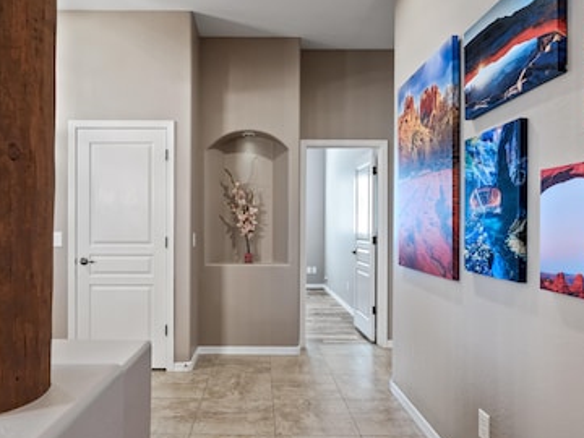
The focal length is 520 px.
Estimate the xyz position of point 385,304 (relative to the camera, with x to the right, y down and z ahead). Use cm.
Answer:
(91, 85, 517)

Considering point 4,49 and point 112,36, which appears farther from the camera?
point 112,36

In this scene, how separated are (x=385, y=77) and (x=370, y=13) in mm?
983

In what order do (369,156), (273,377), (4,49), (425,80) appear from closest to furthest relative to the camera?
(4,49), (425,80), (273,377), (369,156)

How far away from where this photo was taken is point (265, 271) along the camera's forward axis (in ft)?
15.6

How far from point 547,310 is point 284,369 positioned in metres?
2.84

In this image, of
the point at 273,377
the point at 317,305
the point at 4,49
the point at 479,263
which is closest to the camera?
the point at 4,49

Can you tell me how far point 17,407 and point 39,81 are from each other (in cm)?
70

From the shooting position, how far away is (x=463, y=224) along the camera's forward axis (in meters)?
2.43

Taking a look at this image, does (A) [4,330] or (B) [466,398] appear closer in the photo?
(A) [4,330]

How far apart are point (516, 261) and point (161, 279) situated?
2.96 m

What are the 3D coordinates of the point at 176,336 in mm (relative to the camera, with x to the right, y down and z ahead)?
(-961, 970, 4176)

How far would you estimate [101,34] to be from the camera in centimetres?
417

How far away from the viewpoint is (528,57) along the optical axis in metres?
1.84

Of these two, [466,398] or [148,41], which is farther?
[148,41]

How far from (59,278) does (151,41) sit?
2073mm

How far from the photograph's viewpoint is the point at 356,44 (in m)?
5.06

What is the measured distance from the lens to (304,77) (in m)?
5.19

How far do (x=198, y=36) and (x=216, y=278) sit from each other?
7.22 feet

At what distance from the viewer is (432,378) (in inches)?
112

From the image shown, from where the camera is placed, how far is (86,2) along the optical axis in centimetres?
400

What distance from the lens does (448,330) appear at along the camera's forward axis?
8.61 ft

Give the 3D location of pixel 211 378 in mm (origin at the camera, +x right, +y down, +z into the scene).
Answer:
(-628, 1240, 3939)
